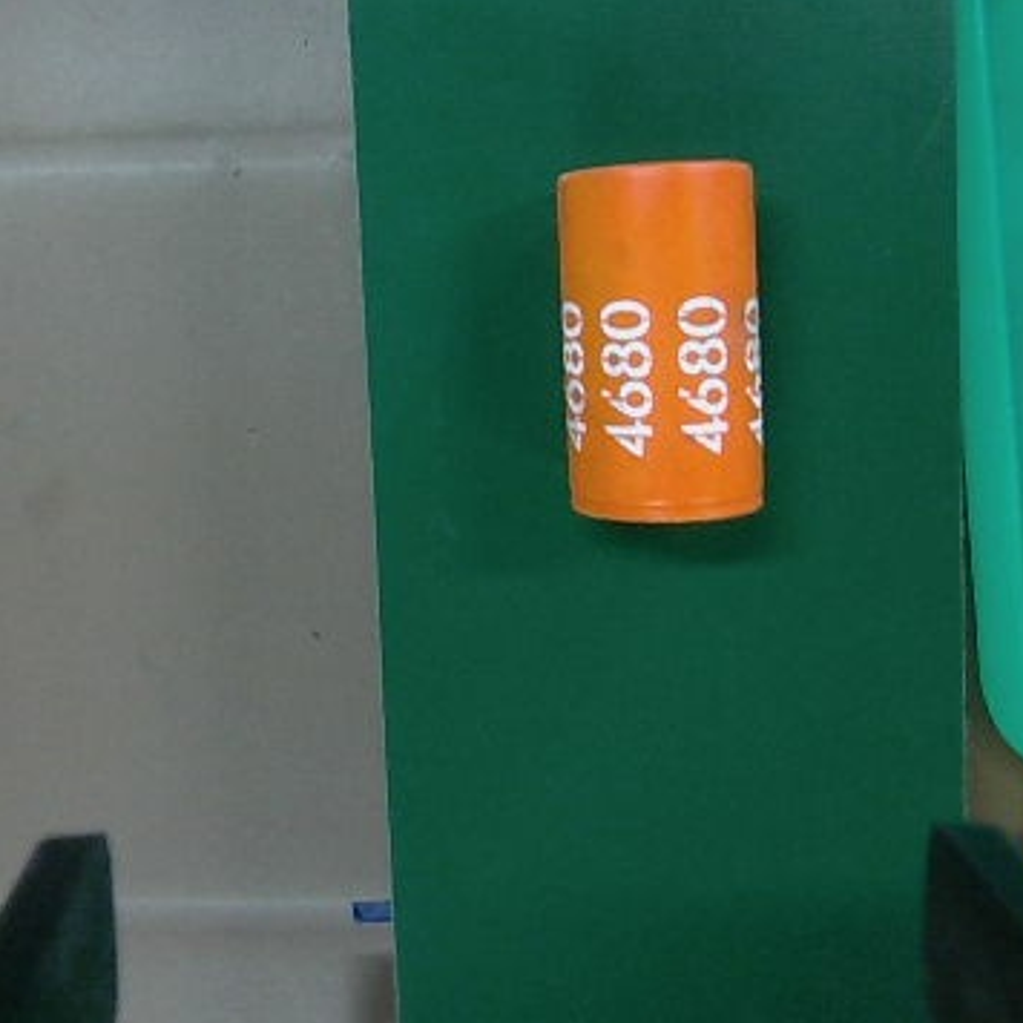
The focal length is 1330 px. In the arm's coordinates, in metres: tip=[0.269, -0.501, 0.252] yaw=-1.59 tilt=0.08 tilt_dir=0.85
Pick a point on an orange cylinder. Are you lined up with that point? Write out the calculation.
Orange cylinder: pixel (659, 265)
Going straight down, the gripper lands at: (505, 576)
Gap right in the image ≈ 0.036 m
Gap up in the image ≈ 0.078 m
Image right, in the arm's axes = (cos(yaw), sin(yaw)) = (cos(-1.59), sin(-1.59)) = (-0.019, -1.000)
Image up, in the arm's axes = (-sin(yaw), cos(yaw)) = (1.000, -0.019)
Move = gap right × image right + gap up × image up = 0.036 × (-0.019, -1.000) + 0.078 × (1.000, -0.019) = (0.077, -0.037) m
Goal = tip + move = (0.269, -0.501) + (0.077, -0.037) = (0.346, -0.538) m
Distance to move = √(0.077² + (-0.037)²) = 0.085 m
Lined up (within 0.02 m)? 0.085 ≥ 0.02, so no
